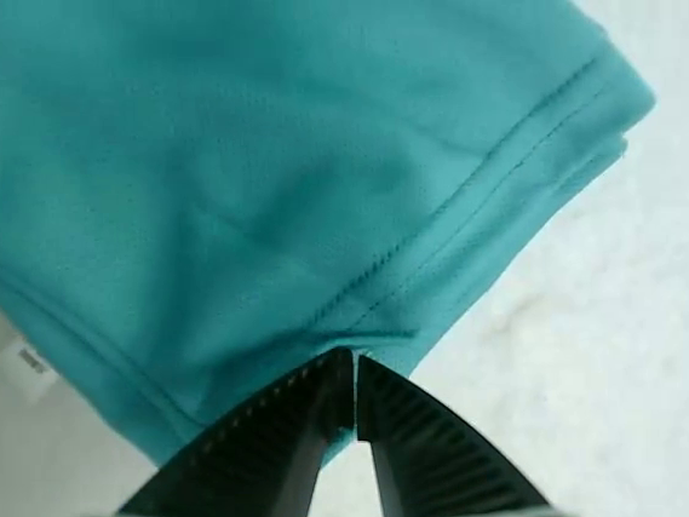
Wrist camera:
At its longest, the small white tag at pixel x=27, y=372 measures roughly 15 mm.
